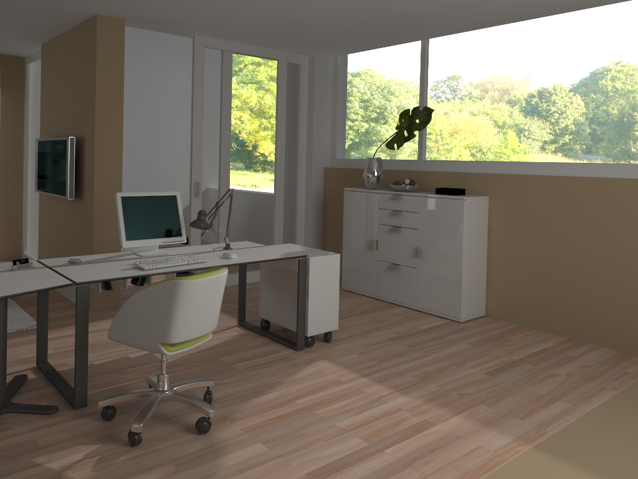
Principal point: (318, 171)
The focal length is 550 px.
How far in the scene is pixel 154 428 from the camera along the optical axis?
2.78m

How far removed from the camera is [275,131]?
6318 mm

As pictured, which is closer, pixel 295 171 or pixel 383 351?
pixel 383 351

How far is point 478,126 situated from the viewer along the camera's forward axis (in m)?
5.19

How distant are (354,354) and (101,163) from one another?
2.79m

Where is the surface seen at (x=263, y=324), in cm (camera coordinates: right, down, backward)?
(-44, 122, -439)

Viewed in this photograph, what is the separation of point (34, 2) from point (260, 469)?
401 centimetres

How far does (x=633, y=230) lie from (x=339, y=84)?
365 centimetres

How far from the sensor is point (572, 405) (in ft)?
10.4

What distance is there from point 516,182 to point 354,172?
2.01m

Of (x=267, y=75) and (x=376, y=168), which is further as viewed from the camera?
(x=267, y=75)

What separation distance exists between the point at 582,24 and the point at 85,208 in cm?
460

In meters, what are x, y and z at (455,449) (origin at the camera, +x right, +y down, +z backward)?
(0.66, 1.34, -2.65)

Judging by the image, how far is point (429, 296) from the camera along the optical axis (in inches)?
197

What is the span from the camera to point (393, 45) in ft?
19.1

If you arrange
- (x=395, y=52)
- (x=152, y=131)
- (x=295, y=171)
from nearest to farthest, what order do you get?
(x=395, y=52) < (x=295, y=171) < (x=152, y=131)

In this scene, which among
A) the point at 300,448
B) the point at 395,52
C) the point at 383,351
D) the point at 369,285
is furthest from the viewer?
the point at 395,52

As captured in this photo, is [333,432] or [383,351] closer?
[333,432]

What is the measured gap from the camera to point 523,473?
2.46 metres

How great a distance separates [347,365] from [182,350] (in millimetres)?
1374

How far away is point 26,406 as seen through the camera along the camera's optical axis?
2.94 metres

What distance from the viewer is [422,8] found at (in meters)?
4.42

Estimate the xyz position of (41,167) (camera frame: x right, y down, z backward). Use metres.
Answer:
(-2.92, -0.04, -5.76)
